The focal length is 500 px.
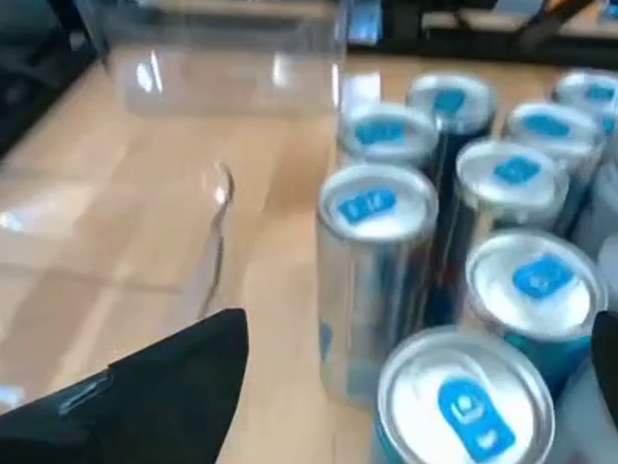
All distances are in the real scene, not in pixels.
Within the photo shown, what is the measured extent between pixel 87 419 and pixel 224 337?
0.109 feet

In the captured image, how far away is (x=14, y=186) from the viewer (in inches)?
17.53

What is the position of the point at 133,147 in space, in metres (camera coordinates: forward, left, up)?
(0.487, 0.162, 0.078)

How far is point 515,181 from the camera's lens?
222 mm

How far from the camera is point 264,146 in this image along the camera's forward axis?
0.484 meters

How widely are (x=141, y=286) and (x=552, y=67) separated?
54.3 cm

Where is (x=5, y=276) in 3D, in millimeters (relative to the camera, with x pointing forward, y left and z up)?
(370, 211, -31)

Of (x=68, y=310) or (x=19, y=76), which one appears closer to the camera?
(x=68, y=310)

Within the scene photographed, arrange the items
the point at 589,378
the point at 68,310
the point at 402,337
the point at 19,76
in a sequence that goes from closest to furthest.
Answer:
1. the point at 589,378
2. the point at 402,337
3. the point at 68,310
4. the point at 19,76

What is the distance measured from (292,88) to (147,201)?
186 mm

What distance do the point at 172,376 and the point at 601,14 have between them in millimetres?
820

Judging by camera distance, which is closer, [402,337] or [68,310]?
[402,337]

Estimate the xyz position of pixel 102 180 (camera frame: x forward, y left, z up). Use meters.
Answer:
(0.451, 0.176, 0.044)

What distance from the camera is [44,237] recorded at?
1.309 ft

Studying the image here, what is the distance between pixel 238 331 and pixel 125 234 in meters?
0.322

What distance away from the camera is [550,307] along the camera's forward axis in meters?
0.170

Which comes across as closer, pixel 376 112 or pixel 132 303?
pixel 376 112

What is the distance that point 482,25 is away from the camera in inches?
25.10

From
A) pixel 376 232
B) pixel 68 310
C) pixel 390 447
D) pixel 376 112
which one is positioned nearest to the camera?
pixel 390 447

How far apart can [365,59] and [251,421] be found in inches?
18.71

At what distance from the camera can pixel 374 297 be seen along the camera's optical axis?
21.6 cm

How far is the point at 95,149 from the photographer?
485mm

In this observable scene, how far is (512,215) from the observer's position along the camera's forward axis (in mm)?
209
